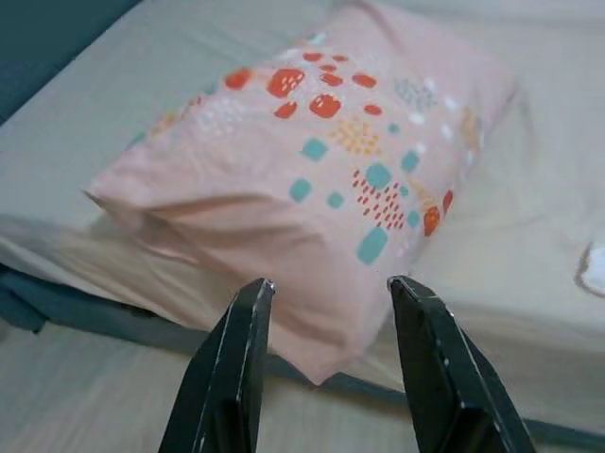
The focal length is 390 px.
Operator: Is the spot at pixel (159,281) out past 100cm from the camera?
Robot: no
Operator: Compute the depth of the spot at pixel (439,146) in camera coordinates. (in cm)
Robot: 45.4cm
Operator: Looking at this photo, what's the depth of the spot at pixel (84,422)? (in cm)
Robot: 78.9cm
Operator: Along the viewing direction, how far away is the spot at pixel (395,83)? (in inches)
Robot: 19.2in
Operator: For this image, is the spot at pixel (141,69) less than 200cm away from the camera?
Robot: yes
